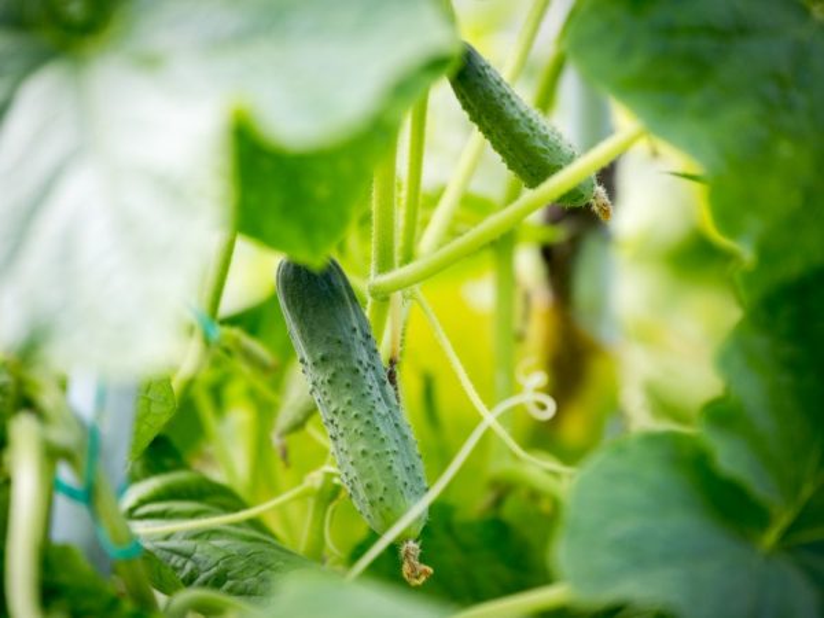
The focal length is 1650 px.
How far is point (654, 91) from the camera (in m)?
0.492
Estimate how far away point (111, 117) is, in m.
0.449
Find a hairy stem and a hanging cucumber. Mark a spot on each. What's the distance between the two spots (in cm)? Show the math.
Hairy stem: at (506, 216), depth: about 55.3 cm
Hanging cucumber: at (355, 403), depth: about 54.4 cm
Gap in the image plane: about 8.0 cm
Depth gap = 55.3 - 54.4 = 0.9 cm
Distance = sqrt(gap in the image plane^2 + depth gap^2) = sqrt(8.0^2 + 0.9^2) = 8.1 cm
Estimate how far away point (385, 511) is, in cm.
53.8
